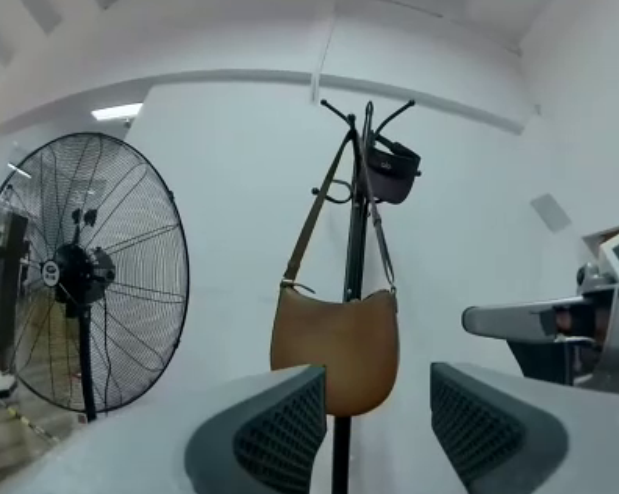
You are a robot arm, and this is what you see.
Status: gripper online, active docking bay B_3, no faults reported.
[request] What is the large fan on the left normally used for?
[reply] It is normally used to circulate air and cool a space.
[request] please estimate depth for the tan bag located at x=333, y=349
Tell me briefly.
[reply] The z-distance from the camera to the tan bag located at x=333, y=349 is 43.3 cm.
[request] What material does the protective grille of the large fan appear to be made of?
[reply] Metal wire
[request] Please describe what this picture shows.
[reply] The picture shows a brown shoulder bag and a dark visor-like cap hanging on a black stand against a white wall, with a large black fan to the left and gripper fingers in the foreground.
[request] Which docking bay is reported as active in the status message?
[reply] The active docking bay is B_3.
